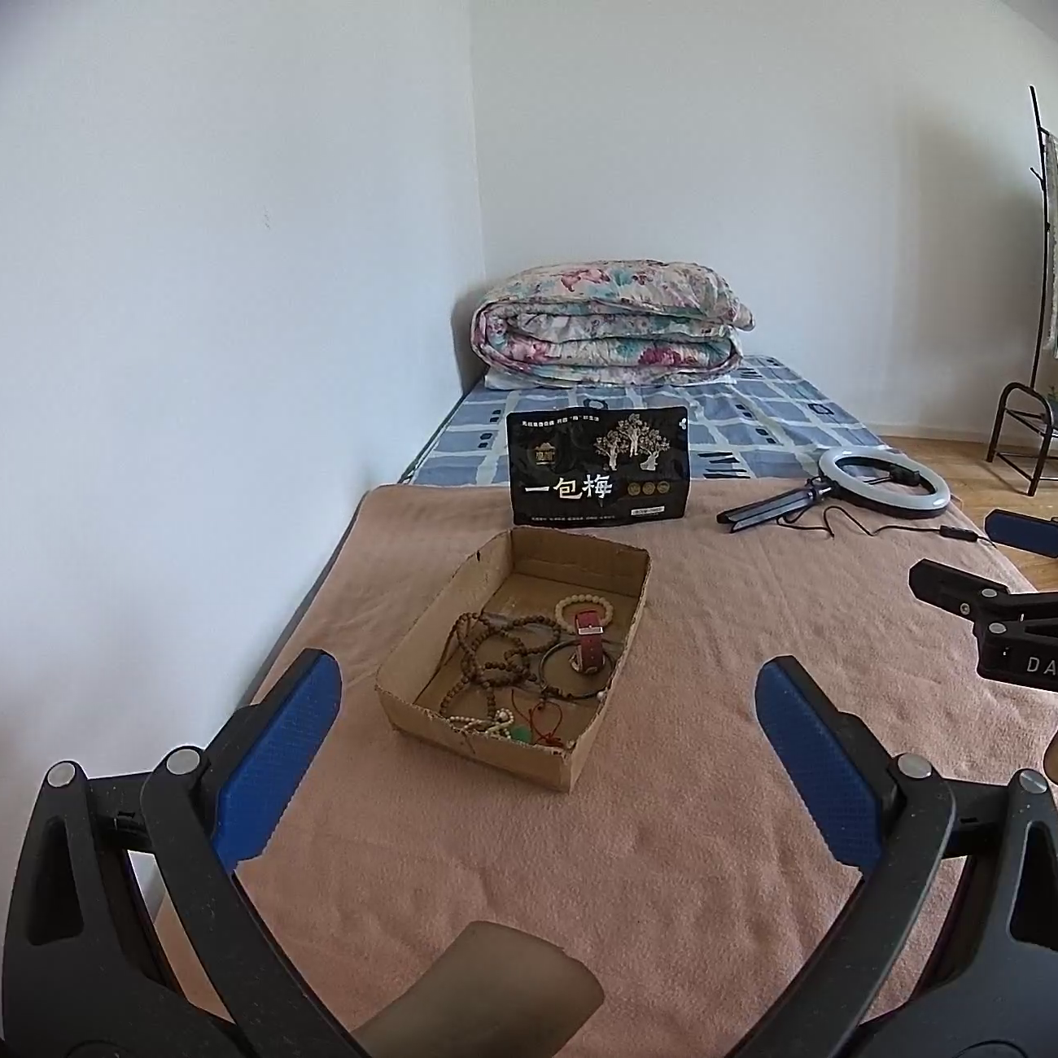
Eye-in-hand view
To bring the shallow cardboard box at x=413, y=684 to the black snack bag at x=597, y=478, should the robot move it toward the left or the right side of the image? Right.
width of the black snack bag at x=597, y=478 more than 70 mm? Yep.
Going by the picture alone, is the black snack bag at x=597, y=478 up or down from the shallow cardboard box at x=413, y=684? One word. Up.
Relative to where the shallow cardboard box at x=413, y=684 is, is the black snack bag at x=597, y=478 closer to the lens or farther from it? Farther.
